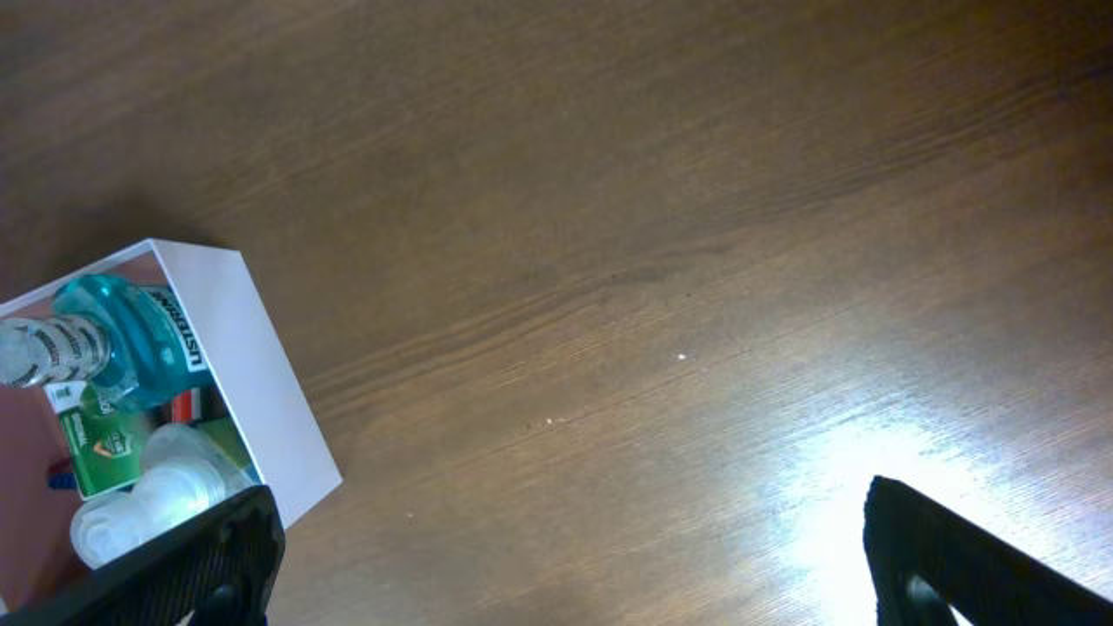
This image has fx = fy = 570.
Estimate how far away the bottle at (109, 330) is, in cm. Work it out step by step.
True span ≈ 6.2 cm
Edge pixels: (97, 392), (121, 278)
Span in the image = sqrt((121 - 97)^2 + (392 - 278)^2) = 116 px
Distance from the camera = focal length * true span / span in the image = 570 * 6.2 / 116 = 30.5 cm
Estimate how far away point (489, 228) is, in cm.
41.8
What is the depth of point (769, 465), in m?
0.418
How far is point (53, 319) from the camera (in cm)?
26.0
